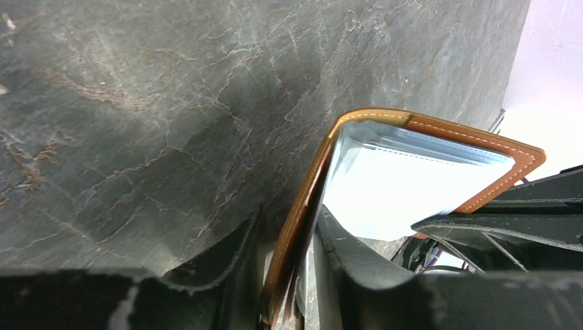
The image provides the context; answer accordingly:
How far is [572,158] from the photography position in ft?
1.888

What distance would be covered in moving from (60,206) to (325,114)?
12.8cm

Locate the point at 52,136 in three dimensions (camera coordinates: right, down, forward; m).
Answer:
(-0.066, -0.008, 0.088)

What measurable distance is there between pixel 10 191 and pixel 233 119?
0.075m

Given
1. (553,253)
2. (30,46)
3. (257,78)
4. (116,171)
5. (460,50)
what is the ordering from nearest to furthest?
(30,46)
(116,171)
(257,78)
(553,253)
(460,50)

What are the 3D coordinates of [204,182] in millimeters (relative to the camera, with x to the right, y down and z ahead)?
(-36, 7, 133)

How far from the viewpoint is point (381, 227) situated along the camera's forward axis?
19.0cm

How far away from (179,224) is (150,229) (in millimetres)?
12

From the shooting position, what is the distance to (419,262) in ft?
1.425

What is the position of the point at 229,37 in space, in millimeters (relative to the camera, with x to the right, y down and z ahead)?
(-23, -48, 119)

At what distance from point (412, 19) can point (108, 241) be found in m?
0.223

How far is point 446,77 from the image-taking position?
1.009 ft

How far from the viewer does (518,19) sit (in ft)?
1.476

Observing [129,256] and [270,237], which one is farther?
[270,237]

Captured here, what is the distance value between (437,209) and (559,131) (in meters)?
0.575

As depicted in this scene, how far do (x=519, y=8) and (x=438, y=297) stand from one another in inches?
21.70

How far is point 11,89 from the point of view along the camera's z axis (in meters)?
0.079

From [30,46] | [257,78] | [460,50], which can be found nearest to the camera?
[30,46]

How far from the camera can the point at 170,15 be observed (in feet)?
0.331

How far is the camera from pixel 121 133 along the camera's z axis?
0.102 metres

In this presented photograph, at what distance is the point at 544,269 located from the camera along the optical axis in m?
0.174

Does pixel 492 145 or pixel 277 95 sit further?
pixel 277 95

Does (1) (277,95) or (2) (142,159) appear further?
(1) (277,95)
